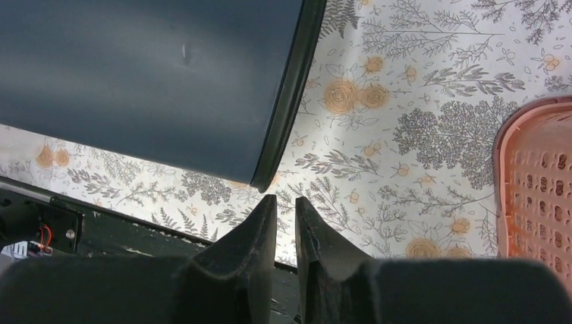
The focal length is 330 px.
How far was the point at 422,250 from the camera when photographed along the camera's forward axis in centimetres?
40.3

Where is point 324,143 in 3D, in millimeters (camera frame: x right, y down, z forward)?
(50, -25, 426)

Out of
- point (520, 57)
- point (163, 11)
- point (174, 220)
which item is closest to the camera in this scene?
point (163, 11)

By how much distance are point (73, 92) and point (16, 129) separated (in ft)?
1.530

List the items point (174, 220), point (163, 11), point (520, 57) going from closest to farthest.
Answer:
point (163, 11) < point (520, 57) < point (174, 220)

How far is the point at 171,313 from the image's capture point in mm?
32

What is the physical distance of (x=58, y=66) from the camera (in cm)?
21.9

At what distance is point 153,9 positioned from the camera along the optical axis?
0.669ft

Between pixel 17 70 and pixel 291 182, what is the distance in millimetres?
304

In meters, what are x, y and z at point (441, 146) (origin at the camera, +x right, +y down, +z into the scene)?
(0.185, -0.019, 0.389)

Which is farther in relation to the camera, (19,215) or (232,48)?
(19,215)

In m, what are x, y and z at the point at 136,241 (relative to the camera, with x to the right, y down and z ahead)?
(-0.234, 0.125, 0.513)

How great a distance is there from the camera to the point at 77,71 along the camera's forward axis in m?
0.219

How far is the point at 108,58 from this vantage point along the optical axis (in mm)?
214

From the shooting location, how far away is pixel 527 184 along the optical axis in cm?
32.3

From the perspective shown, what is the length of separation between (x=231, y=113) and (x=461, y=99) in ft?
0.962

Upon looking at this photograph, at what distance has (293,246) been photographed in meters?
0.447

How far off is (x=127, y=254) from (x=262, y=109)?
42.7cm

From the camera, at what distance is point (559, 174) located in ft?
0.895

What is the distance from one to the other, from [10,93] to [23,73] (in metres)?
0.022

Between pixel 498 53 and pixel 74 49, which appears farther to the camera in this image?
pixel 498 53

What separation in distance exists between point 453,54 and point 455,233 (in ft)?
0.695

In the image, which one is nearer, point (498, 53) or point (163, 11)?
point (163, 11)
